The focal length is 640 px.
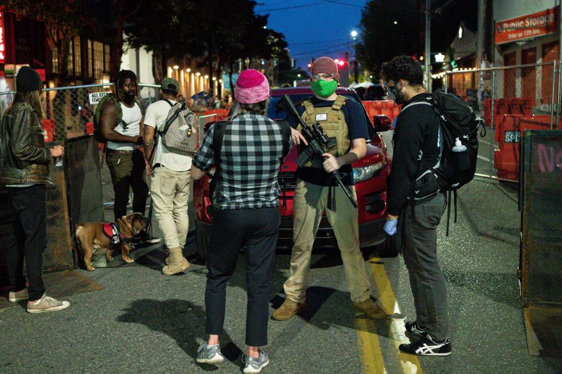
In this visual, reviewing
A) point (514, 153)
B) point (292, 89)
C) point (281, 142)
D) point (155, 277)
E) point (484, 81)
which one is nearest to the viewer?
point (281, 142)

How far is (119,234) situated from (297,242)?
103 inches

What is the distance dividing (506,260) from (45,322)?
4483 millimetres

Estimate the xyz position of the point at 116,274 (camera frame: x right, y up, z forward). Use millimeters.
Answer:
(-1670, -890, 6518)

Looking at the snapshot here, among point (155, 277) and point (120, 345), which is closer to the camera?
point (120, 345)

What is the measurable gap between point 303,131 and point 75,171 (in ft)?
10.8

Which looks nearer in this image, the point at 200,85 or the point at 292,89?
the point at 292,89

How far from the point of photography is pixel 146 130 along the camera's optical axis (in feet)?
21.6

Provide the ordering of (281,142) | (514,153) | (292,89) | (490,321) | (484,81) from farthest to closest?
(484,81), (514,153), (292,89), (490,321), (281,142)

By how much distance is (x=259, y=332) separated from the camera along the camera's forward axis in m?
3.97

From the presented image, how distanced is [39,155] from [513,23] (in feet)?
96.9

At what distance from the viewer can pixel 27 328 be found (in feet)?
16.2

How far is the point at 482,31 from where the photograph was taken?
37.2m

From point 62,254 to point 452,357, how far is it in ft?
13.5

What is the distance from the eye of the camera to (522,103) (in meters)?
19.7

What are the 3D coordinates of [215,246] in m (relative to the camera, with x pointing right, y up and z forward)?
(-0.40, -0.37, 3.93)

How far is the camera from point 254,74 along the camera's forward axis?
13.0ft

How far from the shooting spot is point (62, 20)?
20830mm

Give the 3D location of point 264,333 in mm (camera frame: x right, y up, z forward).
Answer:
(-105, -914, 3998)

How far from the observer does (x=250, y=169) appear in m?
3.86

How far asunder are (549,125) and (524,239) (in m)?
7.03

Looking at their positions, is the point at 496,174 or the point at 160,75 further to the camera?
the point at 160,75

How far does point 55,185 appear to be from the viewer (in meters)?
6.51
